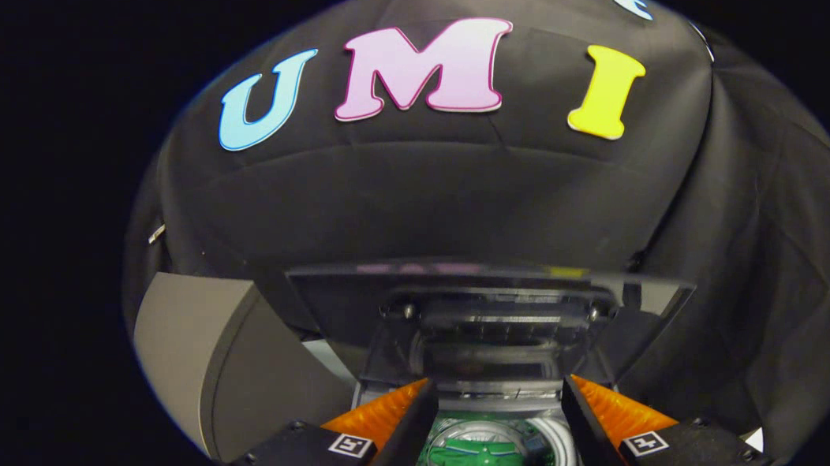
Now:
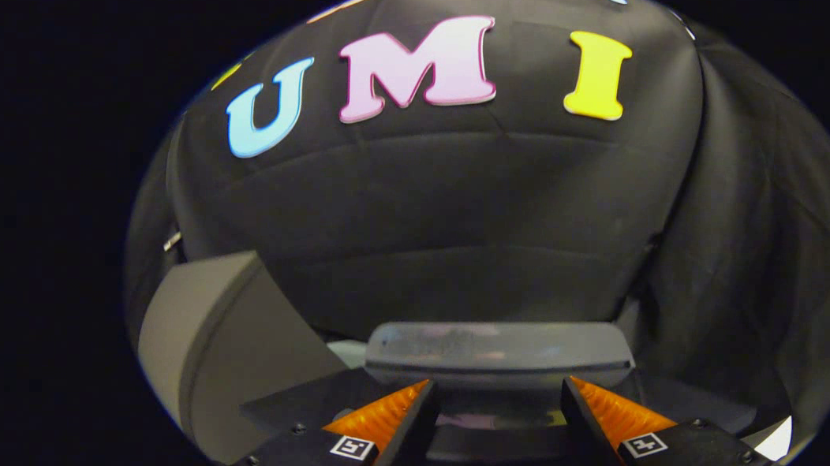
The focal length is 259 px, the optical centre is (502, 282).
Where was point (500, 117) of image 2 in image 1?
[501, 128]
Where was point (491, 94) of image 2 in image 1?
[496, 104]
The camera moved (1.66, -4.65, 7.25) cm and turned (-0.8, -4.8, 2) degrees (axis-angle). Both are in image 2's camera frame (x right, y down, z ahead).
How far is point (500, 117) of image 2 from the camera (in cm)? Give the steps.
Same point in image 1: (501, 128)
Lens distortion: too large to triangulate
Estimated depth ≈ 36.9 cm
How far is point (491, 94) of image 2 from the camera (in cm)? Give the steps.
Same point in image 1: (496, 104)
Lens distortion: too large to triangulate
Estimated depth ≈ 33.0 cm
